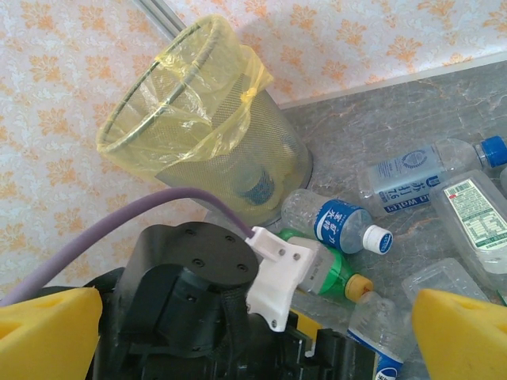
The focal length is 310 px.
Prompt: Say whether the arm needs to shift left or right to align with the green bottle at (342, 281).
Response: Right

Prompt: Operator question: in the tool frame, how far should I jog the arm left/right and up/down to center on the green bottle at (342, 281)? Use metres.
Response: 0.099 m right, then 0.182 m down

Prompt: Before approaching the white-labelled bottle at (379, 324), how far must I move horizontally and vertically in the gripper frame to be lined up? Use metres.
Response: 0.119 m right, then 0.179 m down

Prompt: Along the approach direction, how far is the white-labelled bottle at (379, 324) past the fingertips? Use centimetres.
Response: Around 14.2 cm

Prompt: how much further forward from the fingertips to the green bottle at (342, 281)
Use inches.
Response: Around 8.1 in

